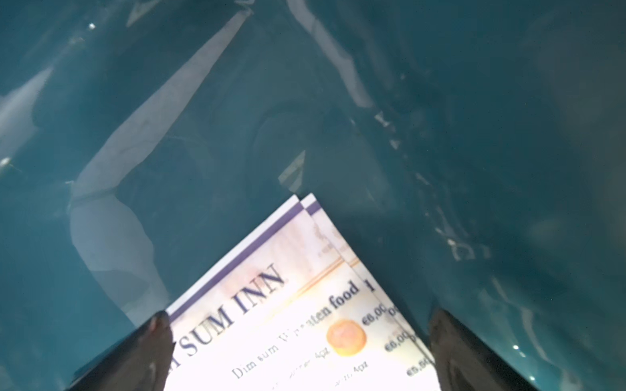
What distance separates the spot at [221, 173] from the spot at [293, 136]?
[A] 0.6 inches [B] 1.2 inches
B
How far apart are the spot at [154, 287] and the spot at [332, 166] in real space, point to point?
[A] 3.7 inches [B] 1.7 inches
A
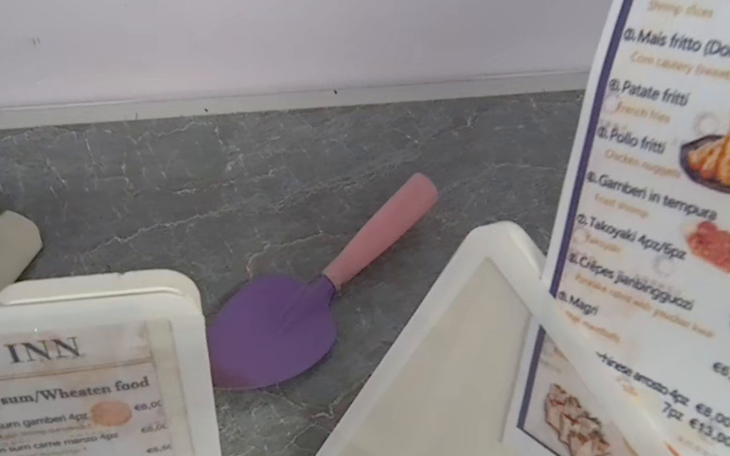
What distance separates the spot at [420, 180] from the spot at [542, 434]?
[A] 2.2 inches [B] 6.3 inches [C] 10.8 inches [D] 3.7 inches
C
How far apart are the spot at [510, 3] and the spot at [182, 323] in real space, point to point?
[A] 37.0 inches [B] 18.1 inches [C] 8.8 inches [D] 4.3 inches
B
